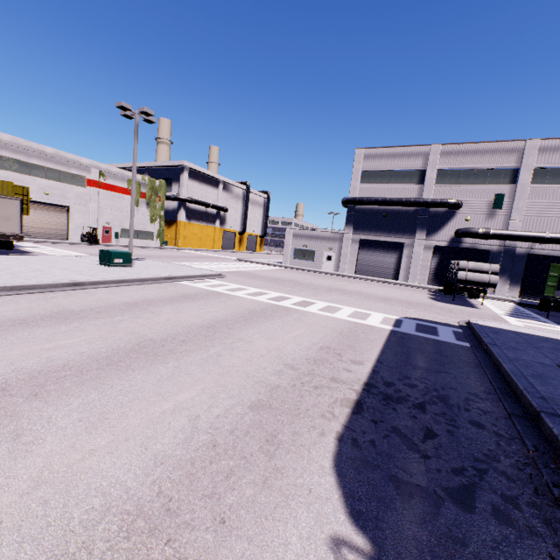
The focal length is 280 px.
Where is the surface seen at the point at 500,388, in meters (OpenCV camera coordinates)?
(5.18, 2.53, 6.57)

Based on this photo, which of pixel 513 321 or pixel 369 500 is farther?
pixel 513 321

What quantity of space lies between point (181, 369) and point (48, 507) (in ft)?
10.3

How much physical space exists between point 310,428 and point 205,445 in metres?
1.61

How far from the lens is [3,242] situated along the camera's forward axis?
22.3m

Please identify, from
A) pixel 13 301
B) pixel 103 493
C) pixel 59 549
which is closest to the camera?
pixel 59 549

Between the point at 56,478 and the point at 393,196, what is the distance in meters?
34.8

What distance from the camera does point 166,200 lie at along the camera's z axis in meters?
54.6

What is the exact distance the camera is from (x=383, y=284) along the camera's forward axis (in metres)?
28.7

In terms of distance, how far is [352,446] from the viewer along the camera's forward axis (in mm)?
4102

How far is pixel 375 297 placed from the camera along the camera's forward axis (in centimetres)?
1944

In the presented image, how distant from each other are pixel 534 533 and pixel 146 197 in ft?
168

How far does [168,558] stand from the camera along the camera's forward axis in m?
2.43

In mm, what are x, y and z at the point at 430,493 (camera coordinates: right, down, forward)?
(1846, 2616, 3424)

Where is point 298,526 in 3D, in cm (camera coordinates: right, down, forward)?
(19, 250, 284)

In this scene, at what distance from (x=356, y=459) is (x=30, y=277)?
14.3 metres

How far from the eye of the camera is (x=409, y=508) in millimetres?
3186

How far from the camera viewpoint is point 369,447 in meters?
4.12

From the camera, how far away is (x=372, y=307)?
1534 cm

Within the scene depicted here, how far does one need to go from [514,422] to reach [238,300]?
34.0 ft

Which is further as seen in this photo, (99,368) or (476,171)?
(476,171)

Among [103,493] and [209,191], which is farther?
[209,191]

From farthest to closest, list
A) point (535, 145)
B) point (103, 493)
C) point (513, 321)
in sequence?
point (535, 145), point (513, 321), point (103, 493)
